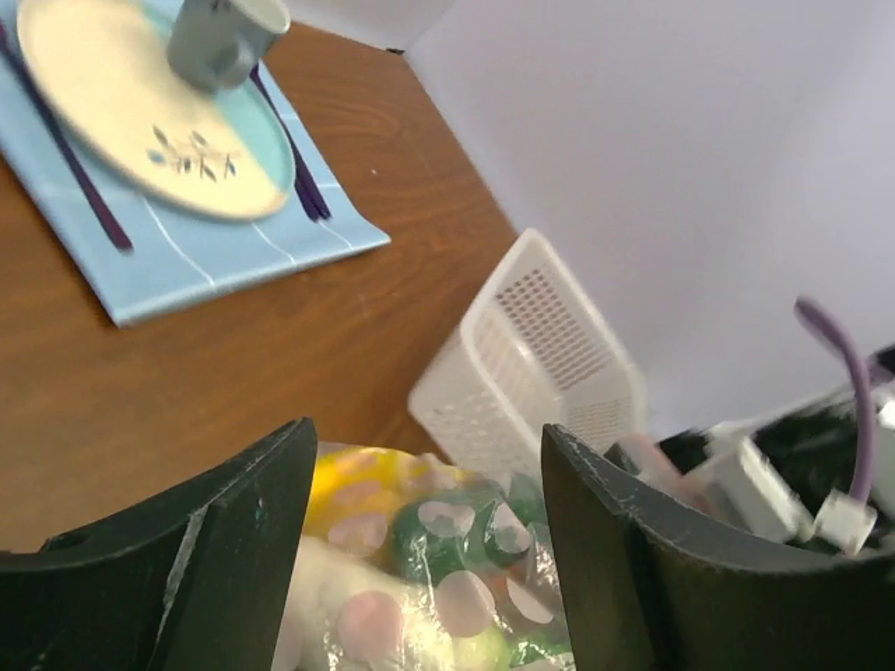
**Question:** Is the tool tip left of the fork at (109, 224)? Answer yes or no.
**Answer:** no

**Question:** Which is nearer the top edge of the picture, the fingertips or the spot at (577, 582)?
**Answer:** the fingertips

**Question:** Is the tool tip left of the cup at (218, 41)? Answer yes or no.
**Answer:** no

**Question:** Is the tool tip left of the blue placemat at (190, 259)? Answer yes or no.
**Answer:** no

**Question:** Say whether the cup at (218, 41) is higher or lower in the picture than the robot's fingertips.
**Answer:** higher

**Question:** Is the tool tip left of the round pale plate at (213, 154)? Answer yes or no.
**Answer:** no

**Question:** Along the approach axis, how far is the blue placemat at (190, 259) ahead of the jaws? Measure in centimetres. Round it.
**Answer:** 21 cm

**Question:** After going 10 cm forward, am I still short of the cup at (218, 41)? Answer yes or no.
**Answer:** yes

